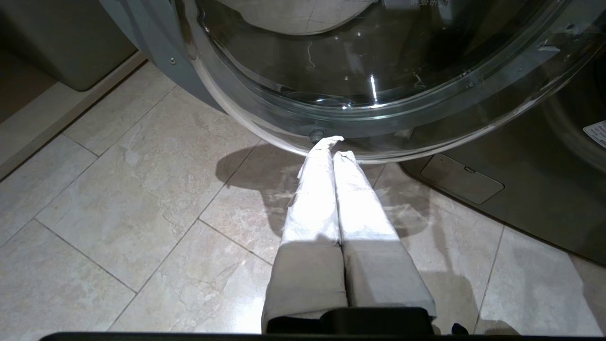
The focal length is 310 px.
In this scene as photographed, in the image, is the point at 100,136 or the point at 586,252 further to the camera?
the point at 100,136

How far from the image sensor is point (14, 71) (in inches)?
37.56

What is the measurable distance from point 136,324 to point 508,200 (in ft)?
2.95

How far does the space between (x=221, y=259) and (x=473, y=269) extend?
1.997ft

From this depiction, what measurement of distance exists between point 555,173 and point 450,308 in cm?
35.9

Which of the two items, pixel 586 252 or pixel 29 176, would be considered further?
pixel 29 176

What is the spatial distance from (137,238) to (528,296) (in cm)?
94.8

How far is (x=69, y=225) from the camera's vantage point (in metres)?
0.78

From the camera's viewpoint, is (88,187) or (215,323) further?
(88,187)

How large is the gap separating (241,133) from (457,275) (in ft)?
2.23

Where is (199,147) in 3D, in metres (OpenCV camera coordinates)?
(-0.301, -0.080, 0.880)

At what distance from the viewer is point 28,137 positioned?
2.793 ft

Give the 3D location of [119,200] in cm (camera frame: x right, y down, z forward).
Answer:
(-49.1, 6.8, 80.7)

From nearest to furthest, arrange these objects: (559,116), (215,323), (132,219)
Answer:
(559,116) < (215,323) < (132,219)

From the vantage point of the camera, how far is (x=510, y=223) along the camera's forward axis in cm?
79.1

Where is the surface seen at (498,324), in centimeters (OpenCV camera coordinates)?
(43.4, 33.5, 68.3)

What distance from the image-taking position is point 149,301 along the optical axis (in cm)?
70.4

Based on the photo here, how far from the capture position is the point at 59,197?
0.81 metres

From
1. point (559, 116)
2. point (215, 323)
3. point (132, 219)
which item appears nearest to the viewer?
point (559, 116)

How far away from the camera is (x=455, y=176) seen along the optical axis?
2.457 feet

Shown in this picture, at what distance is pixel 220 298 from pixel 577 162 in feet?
2.52

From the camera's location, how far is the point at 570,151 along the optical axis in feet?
1.79

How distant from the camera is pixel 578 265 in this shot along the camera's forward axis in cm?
73.8
